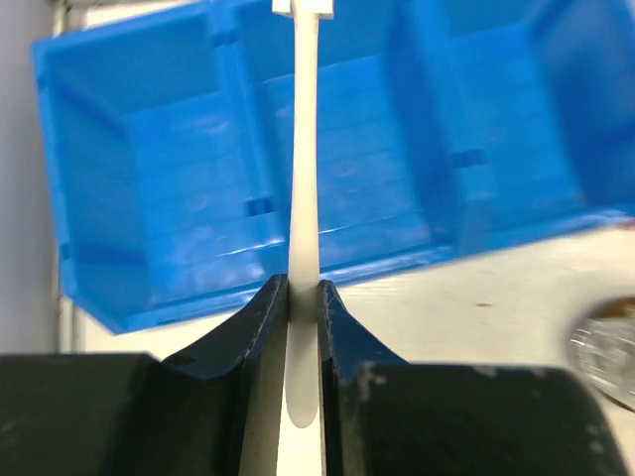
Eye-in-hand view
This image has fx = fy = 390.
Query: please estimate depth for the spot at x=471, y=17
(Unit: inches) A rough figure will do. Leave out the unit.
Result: 15
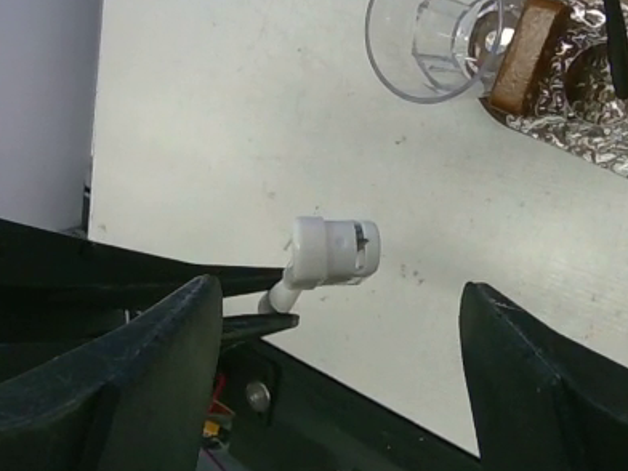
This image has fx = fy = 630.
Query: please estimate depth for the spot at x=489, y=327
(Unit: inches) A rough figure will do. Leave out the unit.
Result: 5
